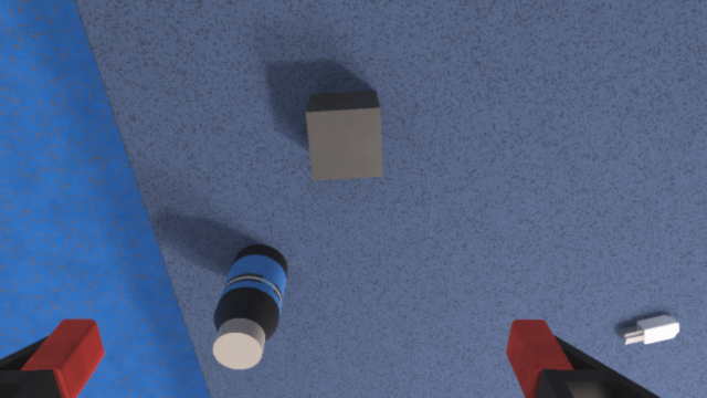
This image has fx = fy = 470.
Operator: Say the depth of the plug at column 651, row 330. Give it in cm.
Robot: 39.1
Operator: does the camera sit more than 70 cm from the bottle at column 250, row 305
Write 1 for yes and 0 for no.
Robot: 0
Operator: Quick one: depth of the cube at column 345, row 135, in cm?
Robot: 27.9
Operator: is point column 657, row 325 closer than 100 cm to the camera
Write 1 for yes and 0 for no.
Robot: 1
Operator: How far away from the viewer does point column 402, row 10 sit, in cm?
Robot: 29.0
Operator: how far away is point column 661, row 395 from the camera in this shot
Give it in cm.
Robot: 44.3
